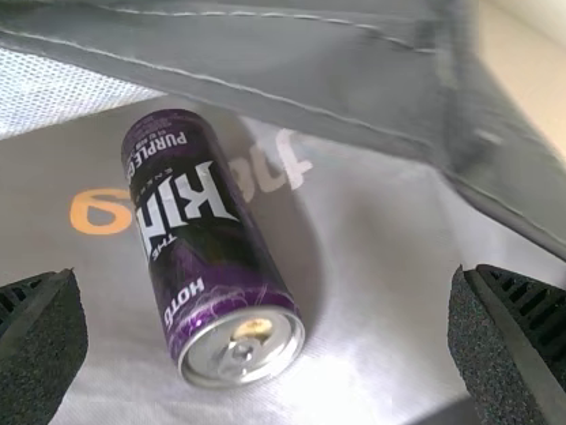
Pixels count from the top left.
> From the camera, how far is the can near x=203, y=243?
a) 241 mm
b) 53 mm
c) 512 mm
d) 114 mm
a
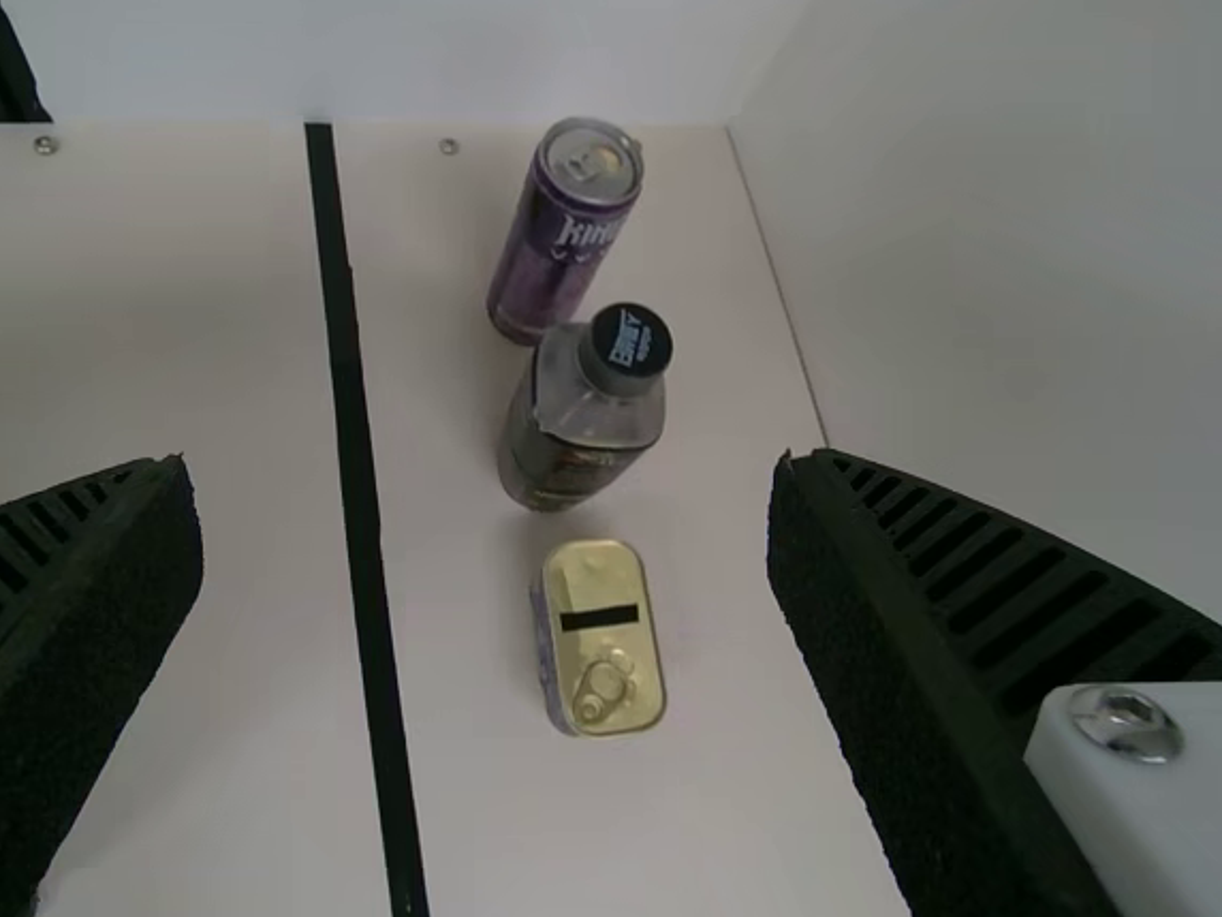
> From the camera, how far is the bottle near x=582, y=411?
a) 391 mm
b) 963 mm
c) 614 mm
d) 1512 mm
a
